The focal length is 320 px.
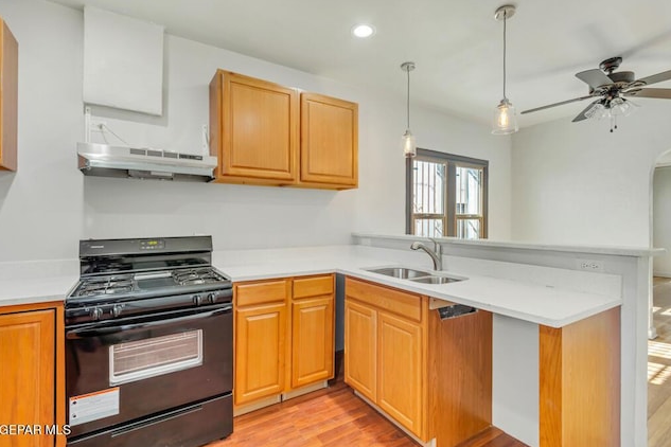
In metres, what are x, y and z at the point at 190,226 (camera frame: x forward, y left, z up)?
(2.48, 1.11, -0.02)

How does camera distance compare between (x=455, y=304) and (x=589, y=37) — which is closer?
(x=455, y=304)

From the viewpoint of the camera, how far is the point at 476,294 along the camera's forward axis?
5.27ft

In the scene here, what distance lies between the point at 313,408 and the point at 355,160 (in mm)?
1978

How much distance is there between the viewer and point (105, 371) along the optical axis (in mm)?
1610

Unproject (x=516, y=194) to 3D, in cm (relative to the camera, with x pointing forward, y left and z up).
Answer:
(503, -281, 45)

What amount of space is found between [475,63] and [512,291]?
6.97 ft

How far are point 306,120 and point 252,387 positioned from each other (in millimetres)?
1994

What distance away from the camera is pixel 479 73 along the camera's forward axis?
10.0 feet

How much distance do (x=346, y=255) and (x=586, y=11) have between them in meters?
2.54

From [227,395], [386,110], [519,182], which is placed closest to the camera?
[227,395]

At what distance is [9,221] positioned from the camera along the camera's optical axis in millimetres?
1940

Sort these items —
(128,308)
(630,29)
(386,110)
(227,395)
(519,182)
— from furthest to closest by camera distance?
1. (519,182)
2. (386,110)
3. (630,29)
4. (227,395)
5. (128,308)

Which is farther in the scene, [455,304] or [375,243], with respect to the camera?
[375,243]

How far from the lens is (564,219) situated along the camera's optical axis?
14.7 feet

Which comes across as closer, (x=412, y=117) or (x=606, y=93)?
(x=606, y=93)

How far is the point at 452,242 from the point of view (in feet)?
7.64

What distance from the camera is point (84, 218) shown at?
2.13m

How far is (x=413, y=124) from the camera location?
3831mm

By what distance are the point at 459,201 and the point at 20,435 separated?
15.0 feet

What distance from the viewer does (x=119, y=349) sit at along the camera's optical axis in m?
1.64

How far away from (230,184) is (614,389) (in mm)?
2698

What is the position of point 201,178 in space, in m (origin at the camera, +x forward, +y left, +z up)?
(2.40, 0.99, 0.33)
